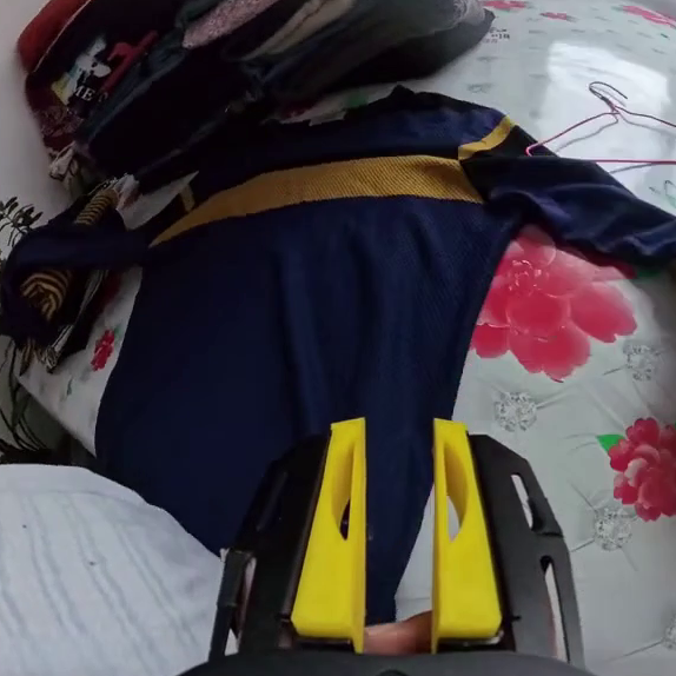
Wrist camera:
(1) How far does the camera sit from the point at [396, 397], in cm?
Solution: Estimated at 25.6 cm.
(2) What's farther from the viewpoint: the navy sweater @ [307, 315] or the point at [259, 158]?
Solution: The point at [259, 158] is deeper.
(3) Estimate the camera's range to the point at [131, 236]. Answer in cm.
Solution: I'd estimate 61.0 cm.
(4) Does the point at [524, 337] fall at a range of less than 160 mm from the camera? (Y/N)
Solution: N
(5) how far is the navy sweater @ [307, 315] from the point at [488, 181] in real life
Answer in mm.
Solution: About 223 mm apart.
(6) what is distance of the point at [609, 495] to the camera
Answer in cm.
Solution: Maybe 16.3 cm.
